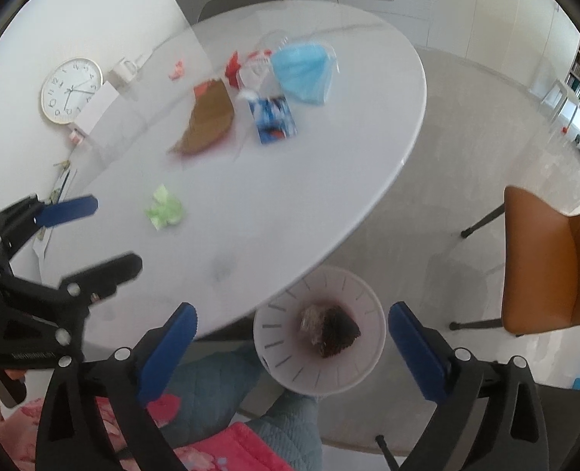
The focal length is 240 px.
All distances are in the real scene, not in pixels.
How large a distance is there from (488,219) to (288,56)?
87.0 cm

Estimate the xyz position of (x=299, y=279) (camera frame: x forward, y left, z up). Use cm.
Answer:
(22.9, -0.9, -4.3)

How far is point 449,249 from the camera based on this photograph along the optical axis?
2.846ft

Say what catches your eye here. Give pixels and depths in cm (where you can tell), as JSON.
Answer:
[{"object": "white clock", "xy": [71, 89]}, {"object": "white slotted bin", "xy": [354, 373], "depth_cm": 39.3}, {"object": "mug", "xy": [123, 69]}, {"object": "orange chair", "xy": [549, 262]}, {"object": "white box", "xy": [96, 104]}]

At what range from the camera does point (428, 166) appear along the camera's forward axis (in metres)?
1.005

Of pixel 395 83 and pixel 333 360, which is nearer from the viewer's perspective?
pixel 395 83

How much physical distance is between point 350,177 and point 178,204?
21.8cm

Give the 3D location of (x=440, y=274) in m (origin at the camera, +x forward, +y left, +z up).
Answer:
(0.846, -0.638, -0.162)

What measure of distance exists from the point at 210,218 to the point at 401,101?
1.014ft

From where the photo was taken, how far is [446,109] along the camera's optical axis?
1.094 metres

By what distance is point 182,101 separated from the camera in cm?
39.2

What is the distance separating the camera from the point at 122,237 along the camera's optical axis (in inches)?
11.90

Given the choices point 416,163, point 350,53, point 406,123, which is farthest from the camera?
point 416,163

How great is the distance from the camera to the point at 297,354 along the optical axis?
0.521m

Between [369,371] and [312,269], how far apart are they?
27.1 cm

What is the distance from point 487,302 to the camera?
0.746m

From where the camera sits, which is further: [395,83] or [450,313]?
[450,313]

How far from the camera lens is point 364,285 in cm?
41.7
